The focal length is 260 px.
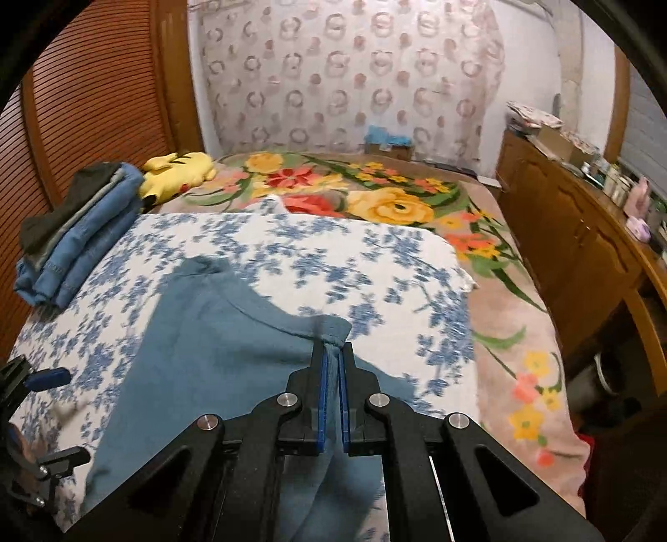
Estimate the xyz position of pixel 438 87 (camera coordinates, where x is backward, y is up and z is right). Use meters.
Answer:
(-1.278, 1.346, 0.738)

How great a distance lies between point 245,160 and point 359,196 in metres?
0.70

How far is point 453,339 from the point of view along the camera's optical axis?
203 millimetres

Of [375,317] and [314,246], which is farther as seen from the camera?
[314,246]

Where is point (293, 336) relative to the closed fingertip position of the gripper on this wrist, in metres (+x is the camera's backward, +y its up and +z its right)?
(-0.071, -0.005, -0.031)

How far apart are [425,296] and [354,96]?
71.68 inches

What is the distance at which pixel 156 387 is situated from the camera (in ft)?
0.54

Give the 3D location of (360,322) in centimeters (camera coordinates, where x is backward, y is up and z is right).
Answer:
(-21.9, -3.3, 2.5)

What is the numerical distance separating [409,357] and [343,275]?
0.10 m

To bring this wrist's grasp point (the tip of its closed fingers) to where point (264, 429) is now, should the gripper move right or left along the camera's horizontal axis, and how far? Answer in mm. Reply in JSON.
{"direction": "left", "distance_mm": 20}

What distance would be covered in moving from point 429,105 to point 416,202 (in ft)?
3.65

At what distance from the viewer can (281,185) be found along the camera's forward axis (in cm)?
102.7

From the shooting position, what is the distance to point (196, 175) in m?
0.96

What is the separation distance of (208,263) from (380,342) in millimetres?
197

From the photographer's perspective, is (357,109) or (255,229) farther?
(357,109)

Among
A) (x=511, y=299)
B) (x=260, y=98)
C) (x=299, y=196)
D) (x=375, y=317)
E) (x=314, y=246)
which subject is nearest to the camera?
(x=375, y=317)

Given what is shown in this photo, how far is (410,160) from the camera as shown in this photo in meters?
1.55

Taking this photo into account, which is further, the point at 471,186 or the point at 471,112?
the point at 471,112

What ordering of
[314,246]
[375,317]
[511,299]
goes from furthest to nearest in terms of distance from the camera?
[511,299]
[314,246]
[375,317]

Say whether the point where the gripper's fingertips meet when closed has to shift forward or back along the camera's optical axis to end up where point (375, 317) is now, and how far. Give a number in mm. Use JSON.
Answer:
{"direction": "forward", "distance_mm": 93}

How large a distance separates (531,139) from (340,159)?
1.27m

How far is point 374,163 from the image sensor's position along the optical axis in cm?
118.7

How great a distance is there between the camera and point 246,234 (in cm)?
31.0

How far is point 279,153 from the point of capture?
4.174 feet

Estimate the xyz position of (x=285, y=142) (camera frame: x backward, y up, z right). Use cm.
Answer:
(-181.0, 111.6, -36.2)

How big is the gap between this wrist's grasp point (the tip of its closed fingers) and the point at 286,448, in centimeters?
6.9

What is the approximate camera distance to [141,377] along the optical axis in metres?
0.17
